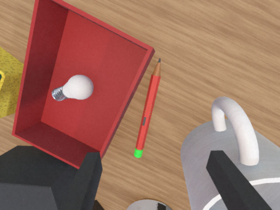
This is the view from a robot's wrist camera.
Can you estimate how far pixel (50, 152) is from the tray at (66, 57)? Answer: Somewhere around 0.101 metres.
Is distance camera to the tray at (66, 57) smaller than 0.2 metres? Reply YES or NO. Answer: YES.
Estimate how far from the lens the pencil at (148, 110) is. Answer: Estimated at 0.145 metres.
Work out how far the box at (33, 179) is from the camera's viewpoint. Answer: Close to 0.134 metres.
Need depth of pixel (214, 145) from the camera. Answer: Depth: 0.112 metres.
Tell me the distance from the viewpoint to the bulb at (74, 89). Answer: It's about 0.129 metres away.
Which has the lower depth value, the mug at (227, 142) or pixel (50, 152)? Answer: That would be the mug at (227, 142).
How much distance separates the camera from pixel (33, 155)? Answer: Its depth is about 0.172 metres.
